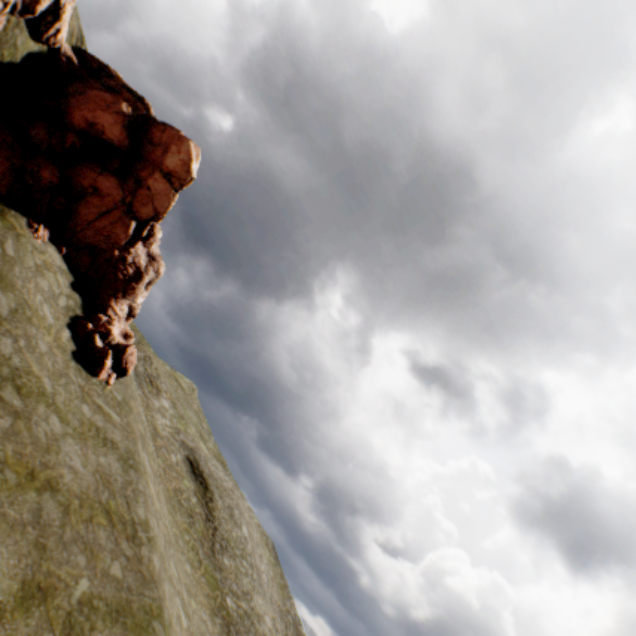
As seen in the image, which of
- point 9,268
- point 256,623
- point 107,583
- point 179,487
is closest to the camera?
point 107,583

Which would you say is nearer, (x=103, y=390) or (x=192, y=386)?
(x=103, y=390)

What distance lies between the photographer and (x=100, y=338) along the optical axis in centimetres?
2180

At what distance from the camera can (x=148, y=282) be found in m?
26.9

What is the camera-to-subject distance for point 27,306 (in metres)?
17.8

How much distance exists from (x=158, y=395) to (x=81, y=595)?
35.1 metres

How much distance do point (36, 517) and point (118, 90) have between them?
20063mm

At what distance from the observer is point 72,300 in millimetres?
21967

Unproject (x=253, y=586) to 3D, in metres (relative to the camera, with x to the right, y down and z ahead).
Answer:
(-5.15, 21.92, 39.16)

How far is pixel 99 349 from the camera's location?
830 inches

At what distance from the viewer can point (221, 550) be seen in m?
36.6

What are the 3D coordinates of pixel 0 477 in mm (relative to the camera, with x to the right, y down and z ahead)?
(-8213, 4166, 13094)

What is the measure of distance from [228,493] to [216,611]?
49.5 feet

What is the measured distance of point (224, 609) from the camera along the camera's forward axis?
31358mm

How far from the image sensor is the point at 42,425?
51.2 feet

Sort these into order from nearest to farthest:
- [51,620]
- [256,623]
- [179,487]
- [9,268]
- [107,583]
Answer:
[51,620], [107,583], [9,268], [256,623], [179,487]

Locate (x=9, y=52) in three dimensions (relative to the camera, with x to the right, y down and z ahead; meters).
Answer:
(-11.66, -10.08, 19.36)

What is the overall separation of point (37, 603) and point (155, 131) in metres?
20.6

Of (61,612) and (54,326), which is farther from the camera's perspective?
(54,326)

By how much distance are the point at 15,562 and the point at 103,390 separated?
9.24 m

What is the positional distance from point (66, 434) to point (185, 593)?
522 inches

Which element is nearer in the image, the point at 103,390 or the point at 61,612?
the point at 61,612

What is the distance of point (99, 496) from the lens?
16652 mm
